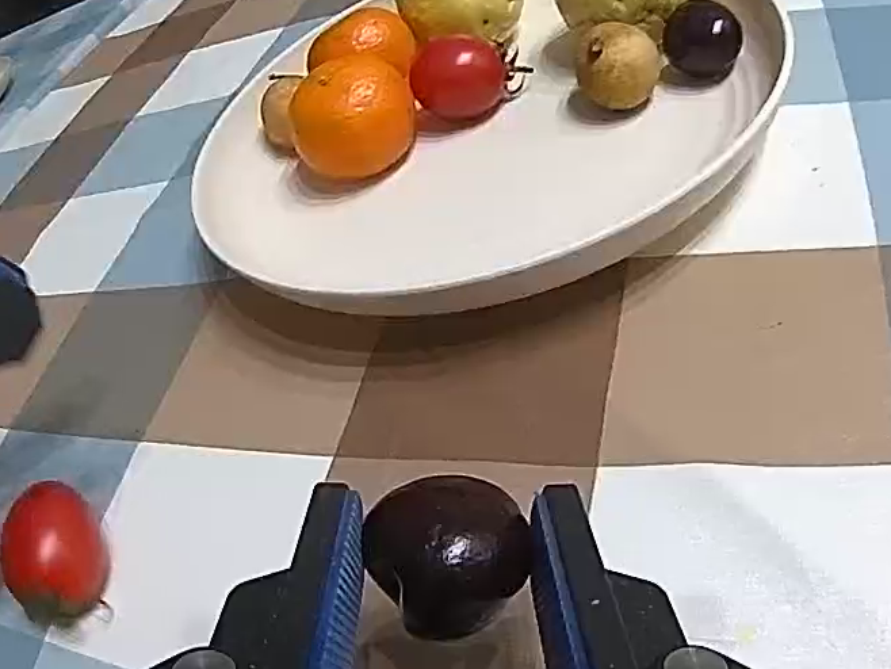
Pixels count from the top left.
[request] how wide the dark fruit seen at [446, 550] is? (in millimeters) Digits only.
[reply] 24
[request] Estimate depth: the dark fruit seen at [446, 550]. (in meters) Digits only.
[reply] 0.114
